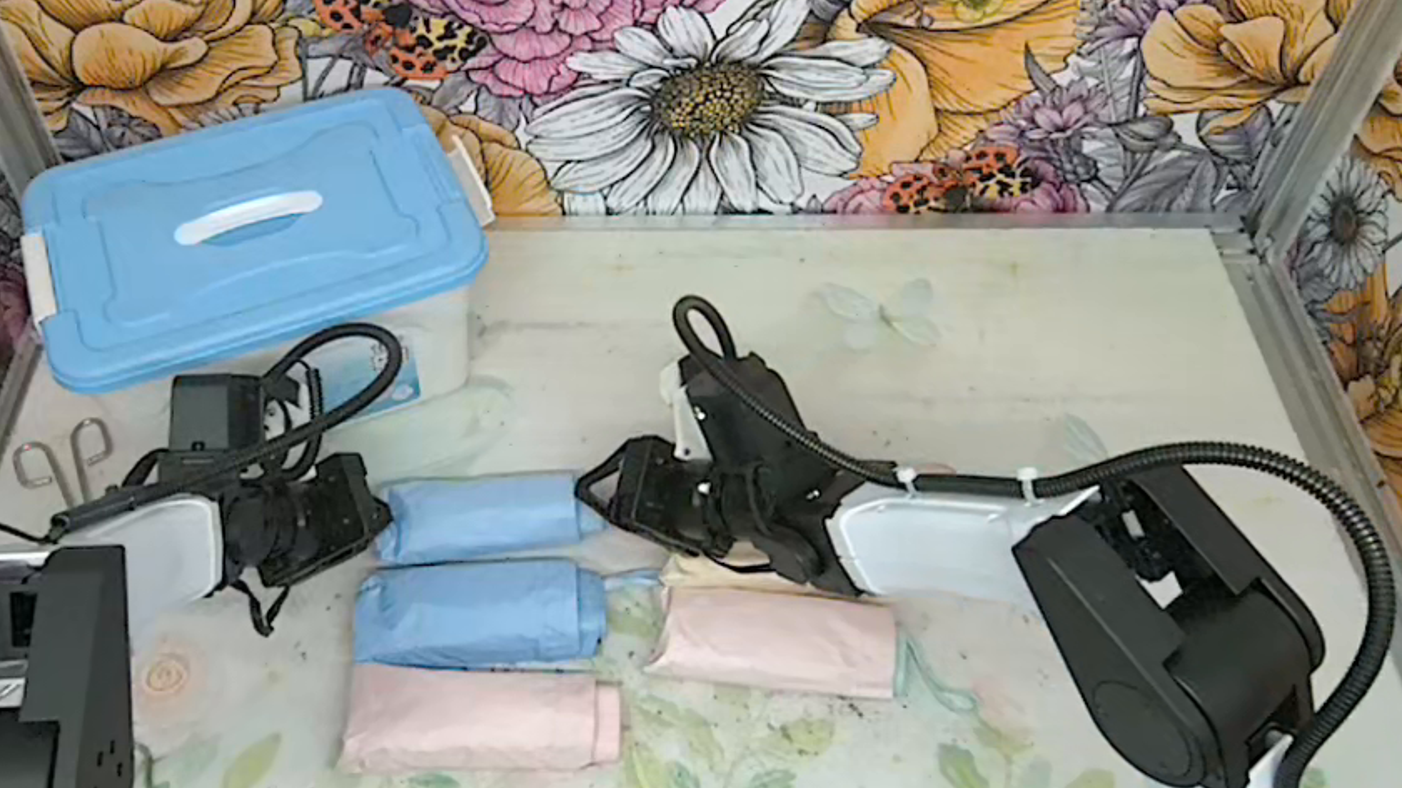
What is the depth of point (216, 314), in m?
0.937
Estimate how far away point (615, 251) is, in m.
1.233
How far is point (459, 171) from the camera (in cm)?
105.3
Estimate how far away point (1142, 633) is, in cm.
55.1
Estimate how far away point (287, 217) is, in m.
0.995
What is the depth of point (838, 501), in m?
0.755
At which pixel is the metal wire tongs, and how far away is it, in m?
(87, 419), 1.079 m
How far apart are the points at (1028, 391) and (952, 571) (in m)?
0.485
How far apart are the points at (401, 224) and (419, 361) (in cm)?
12.2
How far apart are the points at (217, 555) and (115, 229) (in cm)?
38.5
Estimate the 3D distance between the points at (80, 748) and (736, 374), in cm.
46.1
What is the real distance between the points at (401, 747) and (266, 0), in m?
0.633
